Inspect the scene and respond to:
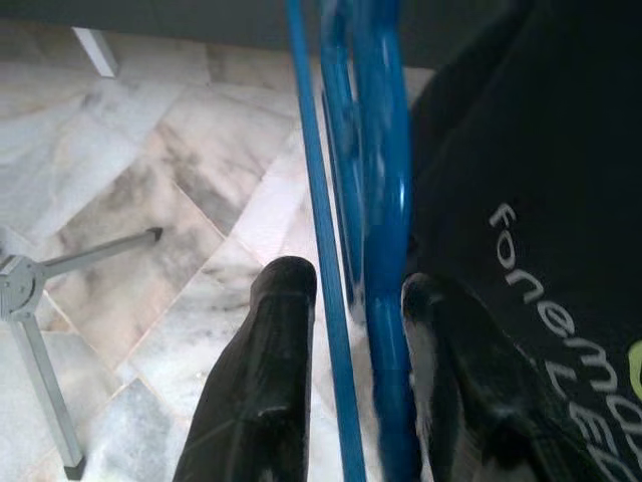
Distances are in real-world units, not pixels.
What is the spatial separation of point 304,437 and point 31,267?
0.609m

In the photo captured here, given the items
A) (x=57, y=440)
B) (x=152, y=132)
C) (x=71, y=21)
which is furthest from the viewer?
(x=152, y=132)

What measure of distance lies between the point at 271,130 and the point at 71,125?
49.4 centimetres

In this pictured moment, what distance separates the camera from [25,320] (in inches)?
20.98

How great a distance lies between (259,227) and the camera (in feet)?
2.969

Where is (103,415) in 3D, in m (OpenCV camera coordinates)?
(-0.399, 0.316, 0.738)

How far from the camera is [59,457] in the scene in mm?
705

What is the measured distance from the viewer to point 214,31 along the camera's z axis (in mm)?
825

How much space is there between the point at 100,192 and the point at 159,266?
0.795 feet

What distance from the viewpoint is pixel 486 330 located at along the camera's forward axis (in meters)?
0.069

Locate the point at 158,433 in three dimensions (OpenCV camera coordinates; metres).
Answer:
(-0.294, 0.345, 0.729)

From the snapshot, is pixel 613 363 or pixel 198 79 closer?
pixel 613 363

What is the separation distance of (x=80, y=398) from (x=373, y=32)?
34.51 inches

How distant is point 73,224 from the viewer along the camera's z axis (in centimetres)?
89.1

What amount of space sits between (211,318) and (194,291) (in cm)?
7.0

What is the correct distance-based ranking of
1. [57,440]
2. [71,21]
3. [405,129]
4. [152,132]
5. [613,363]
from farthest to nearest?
1. [152,132]
2. [71,21]
3. [57,440]
4. [613,363]
5. [405,129]

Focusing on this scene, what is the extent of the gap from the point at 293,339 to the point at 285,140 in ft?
3.224

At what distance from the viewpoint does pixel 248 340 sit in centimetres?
6.9

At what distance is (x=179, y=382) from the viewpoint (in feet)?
2.514

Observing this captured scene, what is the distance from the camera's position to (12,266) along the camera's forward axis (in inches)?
19.84

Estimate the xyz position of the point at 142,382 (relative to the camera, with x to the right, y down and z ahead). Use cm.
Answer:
(-33.9, 26.4, 76.4)

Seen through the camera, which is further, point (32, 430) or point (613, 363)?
point (32, 430)

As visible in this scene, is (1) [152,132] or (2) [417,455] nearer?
(2) [417,455]
